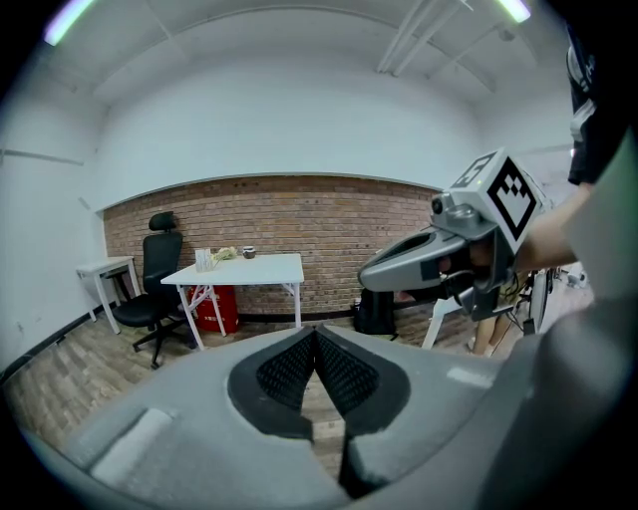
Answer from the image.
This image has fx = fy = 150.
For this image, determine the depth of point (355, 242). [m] Close to 1.433m.
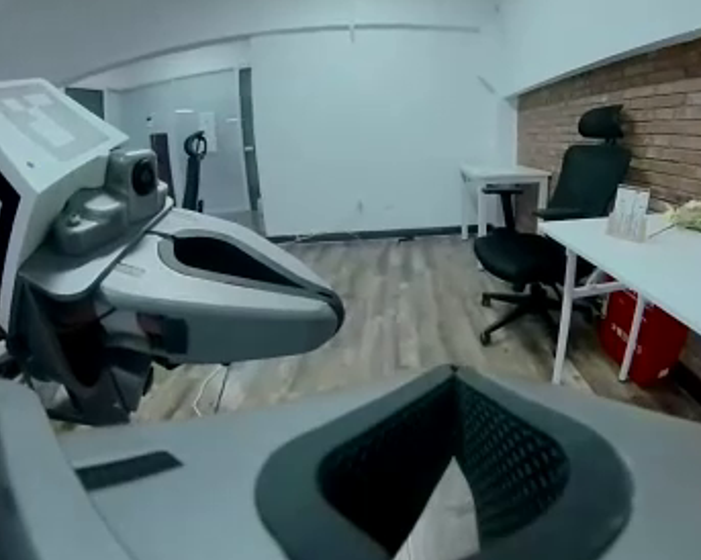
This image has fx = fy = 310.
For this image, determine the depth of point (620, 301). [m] Close to 1.021m.
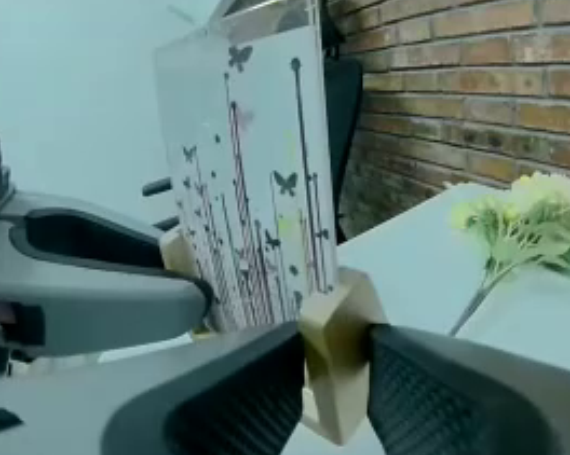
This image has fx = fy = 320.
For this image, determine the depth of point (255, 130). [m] Close to 0.098m.
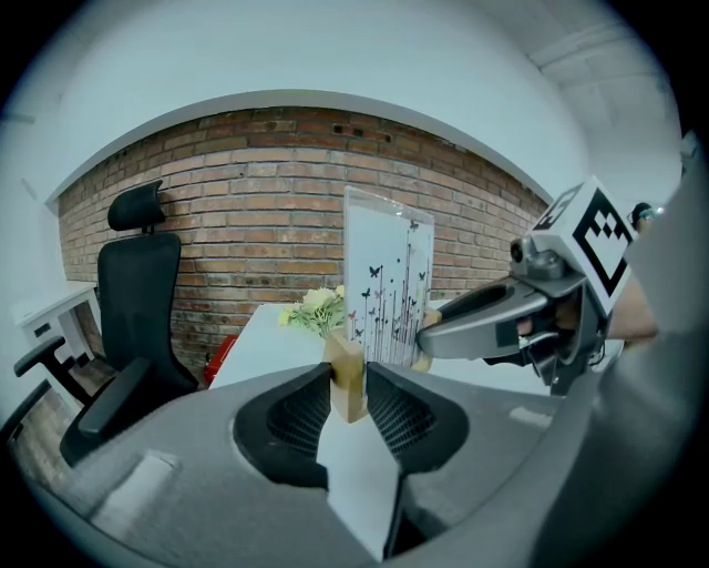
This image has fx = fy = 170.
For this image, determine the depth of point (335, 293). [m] Close to 0.455m.
